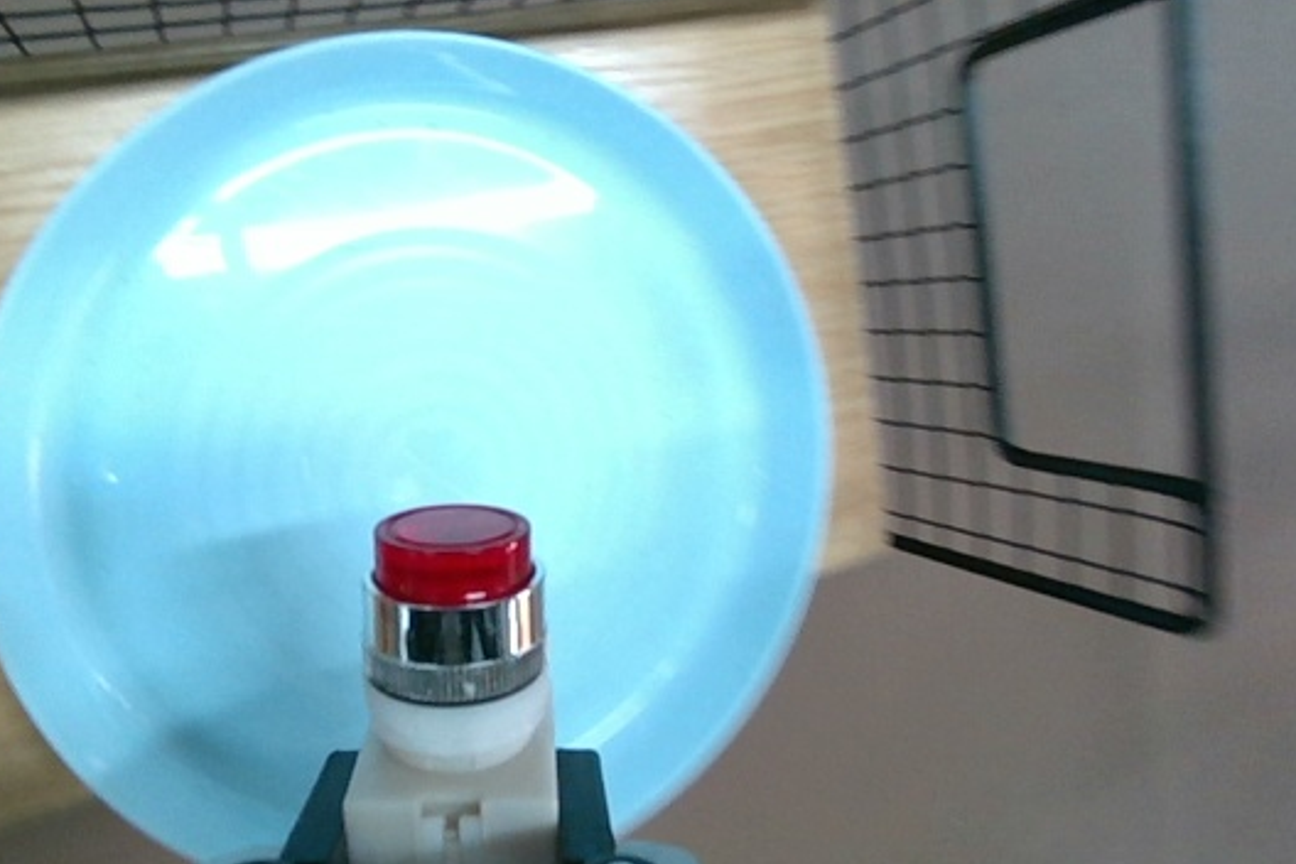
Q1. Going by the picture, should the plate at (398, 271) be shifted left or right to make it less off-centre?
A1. right

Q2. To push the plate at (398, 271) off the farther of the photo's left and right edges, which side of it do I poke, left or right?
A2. left

